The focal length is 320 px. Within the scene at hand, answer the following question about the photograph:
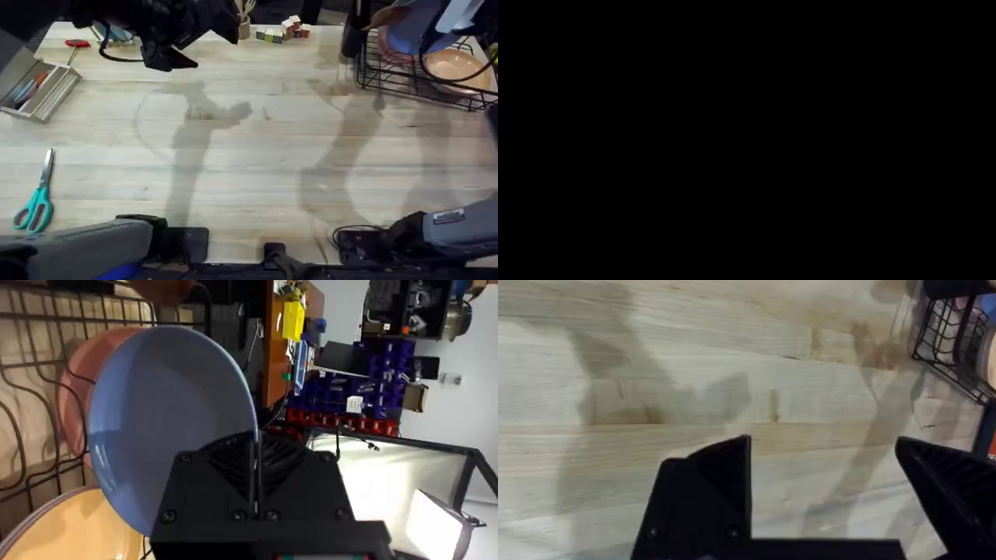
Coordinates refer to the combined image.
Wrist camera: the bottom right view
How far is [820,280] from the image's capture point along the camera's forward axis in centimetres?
44.9

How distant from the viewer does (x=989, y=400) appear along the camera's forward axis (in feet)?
2.557

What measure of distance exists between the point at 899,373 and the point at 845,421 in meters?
0.153

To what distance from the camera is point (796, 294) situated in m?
0.431

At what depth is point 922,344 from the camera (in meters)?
0.604

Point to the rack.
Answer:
[953, 336]

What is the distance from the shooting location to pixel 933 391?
65.4 cm

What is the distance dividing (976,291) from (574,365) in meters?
0.536

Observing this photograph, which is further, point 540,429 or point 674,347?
point 674,347

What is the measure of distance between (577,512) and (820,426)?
1.137 ft

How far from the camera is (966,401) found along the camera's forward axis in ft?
2.425

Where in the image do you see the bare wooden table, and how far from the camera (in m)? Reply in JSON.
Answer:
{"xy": [693, 363], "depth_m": 0.374}

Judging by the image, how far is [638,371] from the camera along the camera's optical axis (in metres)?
0.343

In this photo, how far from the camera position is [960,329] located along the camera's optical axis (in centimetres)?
50.0

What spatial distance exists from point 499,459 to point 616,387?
12.0 cm

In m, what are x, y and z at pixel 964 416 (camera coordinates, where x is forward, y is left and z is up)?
(0.748, -0.512, 0.008)

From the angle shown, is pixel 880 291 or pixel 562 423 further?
pixel 880 291

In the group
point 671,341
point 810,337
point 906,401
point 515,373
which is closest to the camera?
point 515,373

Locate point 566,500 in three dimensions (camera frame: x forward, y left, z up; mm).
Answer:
(328, 184, -82)
